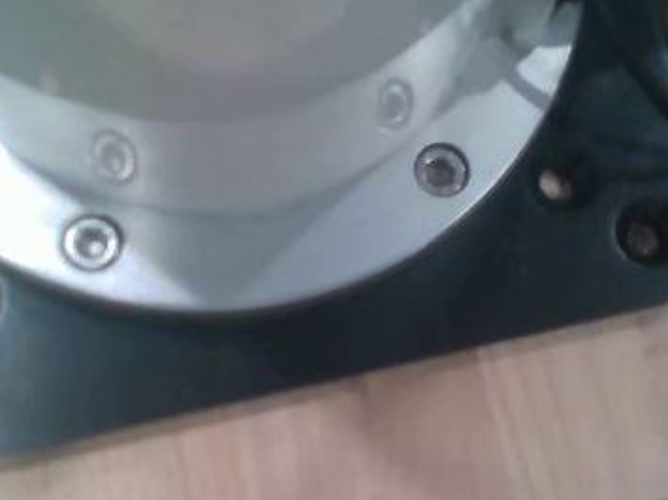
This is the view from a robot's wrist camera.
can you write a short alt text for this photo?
a blurry close-up of a shiny round metal part with recessed screws, set on a dark base.
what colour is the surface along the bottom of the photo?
it's a light pinkish tan, like pale wood.
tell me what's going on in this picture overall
it's a blurry close-up of a round, reflective metal part fixed to a dark flat base. a couple of screws sit in the shiny rim and there are holes in the base off to the right. the whole thing is resting on a light wood-look surface.
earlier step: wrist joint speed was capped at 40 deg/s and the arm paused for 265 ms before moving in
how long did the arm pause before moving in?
it paused for 265 ms.
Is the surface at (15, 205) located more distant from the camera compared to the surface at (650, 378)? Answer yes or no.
No
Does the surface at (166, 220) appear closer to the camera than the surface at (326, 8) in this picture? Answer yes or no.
No
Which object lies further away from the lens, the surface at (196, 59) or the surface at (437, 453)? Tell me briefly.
The surface at (437, 453), I'd say.
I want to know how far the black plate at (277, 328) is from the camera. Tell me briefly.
I'd estimate 6.6 inches.
